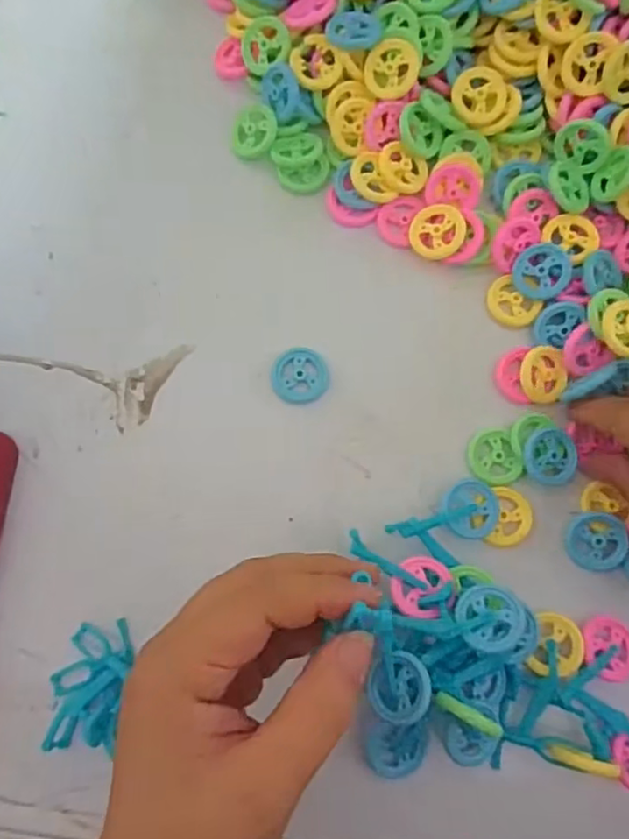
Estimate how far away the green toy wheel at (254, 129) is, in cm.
35.7
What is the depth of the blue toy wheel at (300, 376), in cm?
33.7
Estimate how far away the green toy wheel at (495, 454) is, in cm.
32.6
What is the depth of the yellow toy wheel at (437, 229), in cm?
34.2
